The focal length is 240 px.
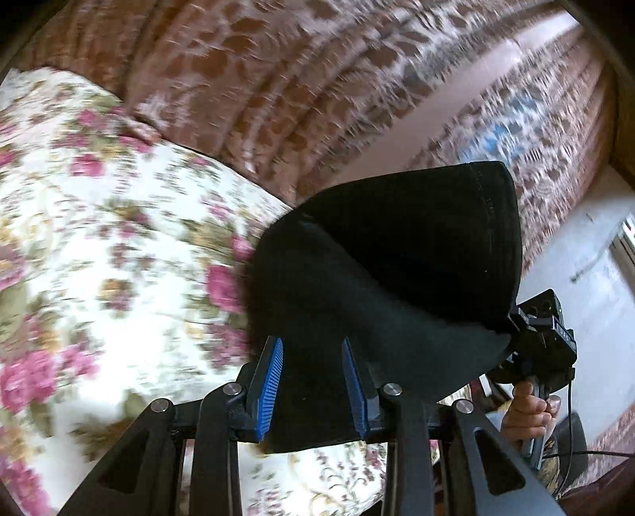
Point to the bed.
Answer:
(99,238)

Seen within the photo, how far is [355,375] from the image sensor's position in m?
0.086

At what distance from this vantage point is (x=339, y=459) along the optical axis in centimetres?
19.4

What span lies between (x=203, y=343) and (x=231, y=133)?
421mm

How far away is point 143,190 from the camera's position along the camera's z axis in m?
0.232

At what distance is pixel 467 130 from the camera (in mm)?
437

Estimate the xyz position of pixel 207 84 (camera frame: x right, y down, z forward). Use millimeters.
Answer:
(-184, -336, 300)

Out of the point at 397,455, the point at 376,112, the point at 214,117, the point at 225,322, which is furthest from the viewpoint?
the point at 376,112

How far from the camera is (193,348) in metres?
0.178

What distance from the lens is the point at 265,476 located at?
14.2 centimetres

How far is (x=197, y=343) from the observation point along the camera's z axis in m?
0.184

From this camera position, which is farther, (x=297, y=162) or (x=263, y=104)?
(x=297, y=162)

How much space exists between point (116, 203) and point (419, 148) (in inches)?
22.36

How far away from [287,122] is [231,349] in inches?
17.15

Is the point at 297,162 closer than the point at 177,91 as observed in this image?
No

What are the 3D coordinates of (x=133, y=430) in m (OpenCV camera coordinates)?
(-0.056, 0.049, 0.049)

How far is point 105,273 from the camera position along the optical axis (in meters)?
0.150

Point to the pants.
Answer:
(397, 278)

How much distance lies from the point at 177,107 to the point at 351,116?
0.330m
